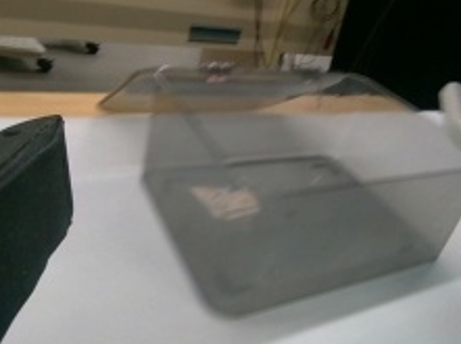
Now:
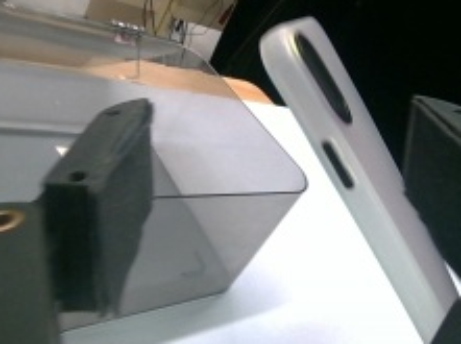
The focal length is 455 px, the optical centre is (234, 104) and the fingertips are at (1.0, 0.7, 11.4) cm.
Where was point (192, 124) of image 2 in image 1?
[367, 137]
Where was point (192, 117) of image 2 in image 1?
[366, 132]
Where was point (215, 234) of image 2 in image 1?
[411, 216]
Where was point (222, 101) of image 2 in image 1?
[393, 113]
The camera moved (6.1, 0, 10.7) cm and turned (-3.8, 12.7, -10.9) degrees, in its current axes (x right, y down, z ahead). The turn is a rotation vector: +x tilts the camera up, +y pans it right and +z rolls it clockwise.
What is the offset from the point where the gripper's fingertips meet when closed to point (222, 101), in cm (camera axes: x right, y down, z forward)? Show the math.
Same point in image 1: (393, 113)
Lens distortion: small
With the camera's turn undone = (393, 113) rotated by (3.8, -12.7, 10.9) degrees = (285, 102)
Parallax in x = 285 - 222 = 63 px
Pixels from centre = 285 - 234 = 51 px
Depth = (focal length · move right - pixels from centre · move ahead) / parallax = (455 · 6.1 - 51 · 10.7) / 63 = (2775.5 - 545.7) / 63 = 2229.8 / 63 = 35.4 cm
Right of the camera = (x - centre x) · depth / focal length = (222 - 234) · 35.4 / 455 = -0.9 cm
Down from the camera = (y - centre y) · depth / focal length = (101 - 104) · 35.4 / 455 = -0.2 cm
Offset = (right, down, depth) - fingertips = (-0.9, -0.2, 35.4) - (1.0, 0.7, 11.4) = (-1.9, -0.9, 24.0) cm
Between the fingers? no
